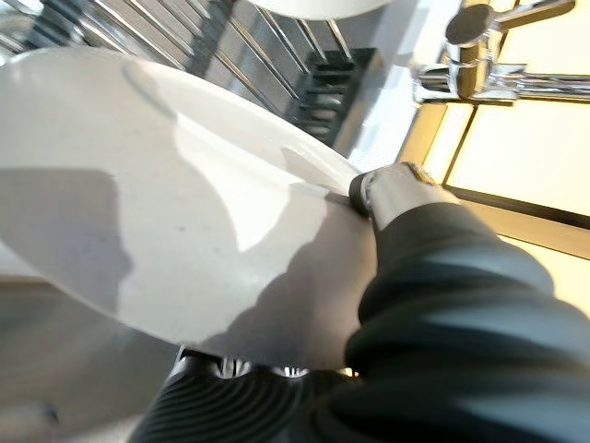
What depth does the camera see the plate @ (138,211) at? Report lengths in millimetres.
I'd say 70 millimetres.
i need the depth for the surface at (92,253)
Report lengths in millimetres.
The surface at (92,253) sits about 70 millimetres away.
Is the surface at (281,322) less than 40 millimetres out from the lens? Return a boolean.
False
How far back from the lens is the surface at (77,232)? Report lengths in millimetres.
Around 70 millimetres.
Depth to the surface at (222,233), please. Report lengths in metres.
About 0.073 metres from the camera.
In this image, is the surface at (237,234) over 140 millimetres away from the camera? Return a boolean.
False
